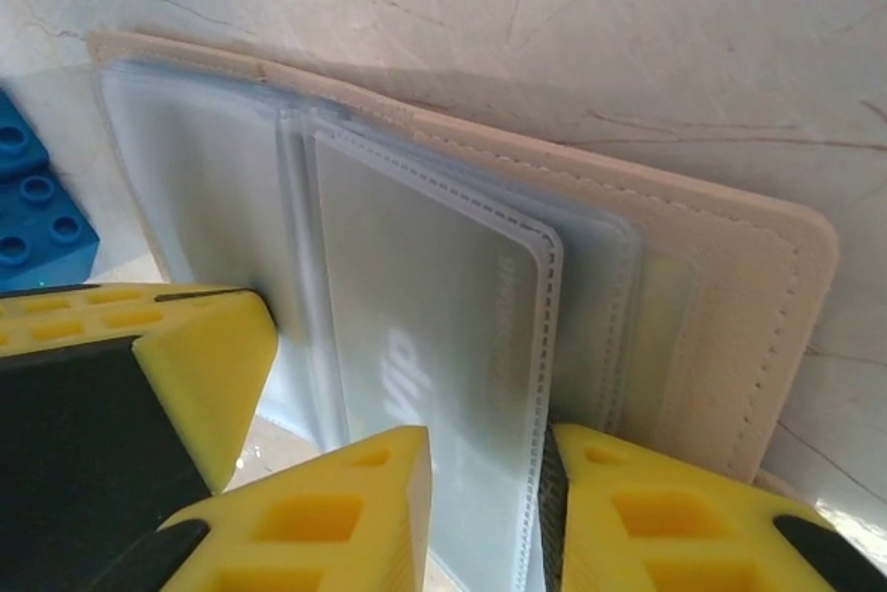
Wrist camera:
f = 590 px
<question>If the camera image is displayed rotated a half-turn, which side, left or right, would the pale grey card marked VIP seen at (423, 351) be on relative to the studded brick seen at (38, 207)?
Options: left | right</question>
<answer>left</answer>
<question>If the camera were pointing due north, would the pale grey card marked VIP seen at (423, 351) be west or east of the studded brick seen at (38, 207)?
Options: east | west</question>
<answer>east</answer>
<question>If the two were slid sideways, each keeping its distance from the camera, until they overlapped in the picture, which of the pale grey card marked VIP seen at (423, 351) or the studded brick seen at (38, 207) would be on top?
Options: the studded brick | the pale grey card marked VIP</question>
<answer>the pale grey card marked VIP</answer>
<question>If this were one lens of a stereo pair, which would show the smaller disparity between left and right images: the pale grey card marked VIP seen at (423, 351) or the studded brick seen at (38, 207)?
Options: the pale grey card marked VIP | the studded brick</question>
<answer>the studded brick</answer>
